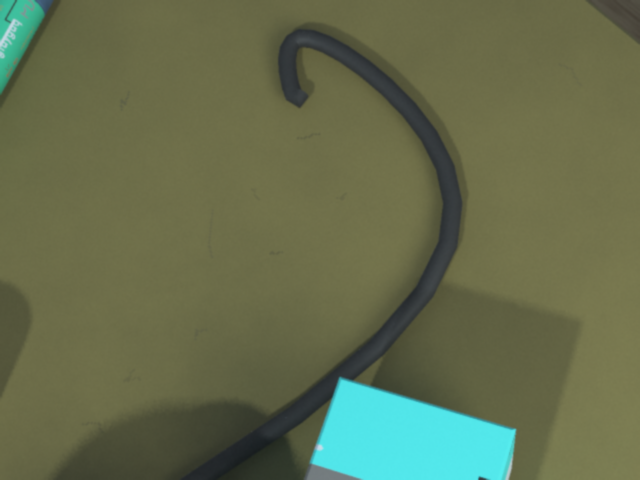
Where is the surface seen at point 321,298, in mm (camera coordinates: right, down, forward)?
(0, 18, 424)

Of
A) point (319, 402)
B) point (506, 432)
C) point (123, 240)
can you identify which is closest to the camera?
point (506, 432)

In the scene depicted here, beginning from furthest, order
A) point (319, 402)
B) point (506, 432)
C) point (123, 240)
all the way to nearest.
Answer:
point (123, 240) > point (319, 402) > point (506, 432)

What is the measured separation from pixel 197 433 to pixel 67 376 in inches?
1.78

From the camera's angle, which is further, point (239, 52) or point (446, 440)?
point (239, 52)

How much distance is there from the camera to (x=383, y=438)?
1.173ft

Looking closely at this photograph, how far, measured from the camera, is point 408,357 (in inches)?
16.26

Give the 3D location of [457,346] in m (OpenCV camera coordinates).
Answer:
(0.041, 0.032, 0.413)

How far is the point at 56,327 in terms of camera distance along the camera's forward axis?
428 millimetres

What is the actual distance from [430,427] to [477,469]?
16 mm

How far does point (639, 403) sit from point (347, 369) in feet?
0.281

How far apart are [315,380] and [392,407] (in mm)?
56

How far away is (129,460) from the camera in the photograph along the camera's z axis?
1.338 ft

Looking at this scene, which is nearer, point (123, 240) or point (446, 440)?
point (446, 440)

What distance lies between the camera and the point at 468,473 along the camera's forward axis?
352 mm

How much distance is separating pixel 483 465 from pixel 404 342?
7.0 centimetres

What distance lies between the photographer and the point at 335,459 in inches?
14.04

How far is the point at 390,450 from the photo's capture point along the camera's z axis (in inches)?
14.02

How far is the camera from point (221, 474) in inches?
15.72

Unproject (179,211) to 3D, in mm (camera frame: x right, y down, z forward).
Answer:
(-45, -9, 441)

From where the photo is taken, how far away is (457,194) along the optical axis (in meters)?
0.428

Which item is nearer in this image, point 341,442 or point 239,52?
point 341,442

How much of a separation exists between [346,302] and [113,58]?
0.122 meters
